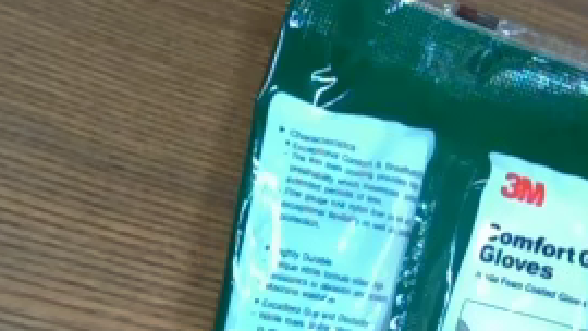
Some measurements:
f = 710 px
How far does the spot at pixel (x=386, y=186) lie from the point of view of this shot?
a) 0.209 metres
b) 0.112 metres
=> a
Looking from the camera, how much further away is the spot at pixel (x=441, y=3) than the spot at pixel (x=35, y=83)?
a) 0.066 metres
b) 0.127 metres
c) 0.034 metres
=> c
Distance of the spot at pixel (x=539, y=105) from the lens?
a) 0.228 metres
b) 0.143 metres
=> a
